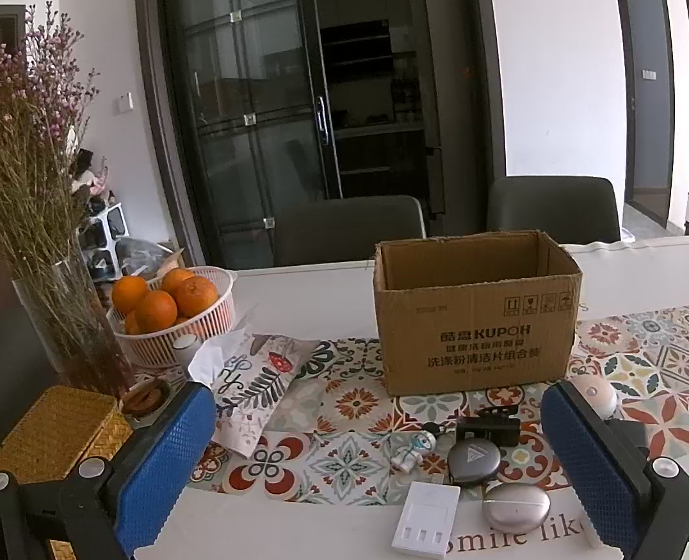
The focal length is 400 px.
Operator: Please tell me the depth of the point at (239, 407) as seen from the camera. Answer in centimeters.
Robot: 42.5 centimeters
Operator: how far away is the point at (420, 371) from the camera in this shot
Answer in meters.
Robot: 0.446 meters
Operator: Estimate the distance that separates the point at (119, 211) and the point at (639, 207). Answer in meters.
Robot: 4.160 meters
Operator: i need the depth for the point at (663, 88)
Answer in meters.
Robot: 2.298 meters
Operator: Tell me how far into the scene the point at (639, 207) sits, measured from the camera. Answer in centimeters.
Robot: 294.9 centimeters
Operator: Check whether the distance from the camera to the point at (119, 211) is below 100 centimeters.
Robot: no
